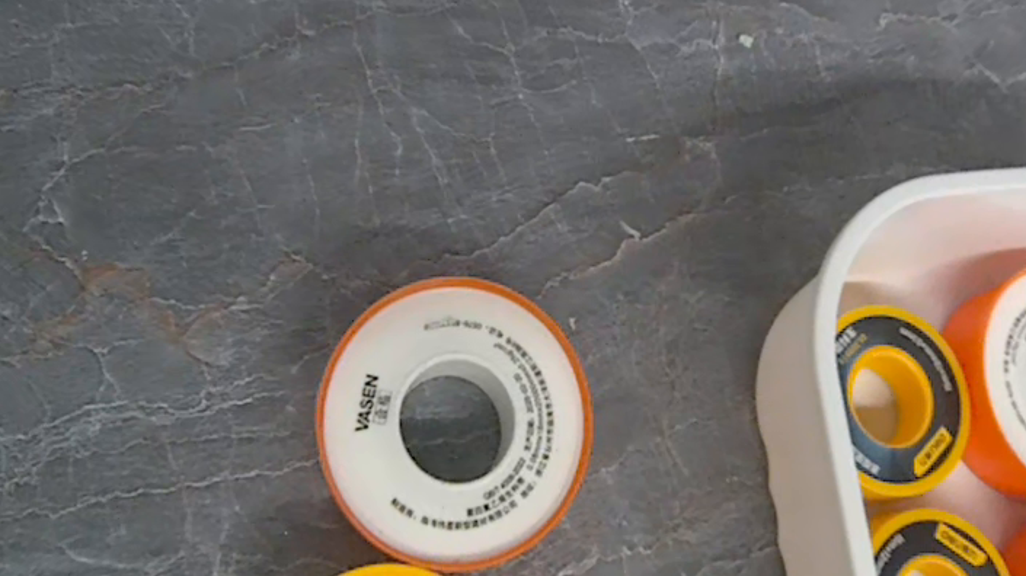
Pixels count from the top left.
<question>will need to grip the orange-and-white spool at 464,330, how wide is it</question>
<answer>70 mm</answer>
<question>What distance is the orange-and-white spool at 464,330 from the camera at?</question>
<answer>261 mm</answer>
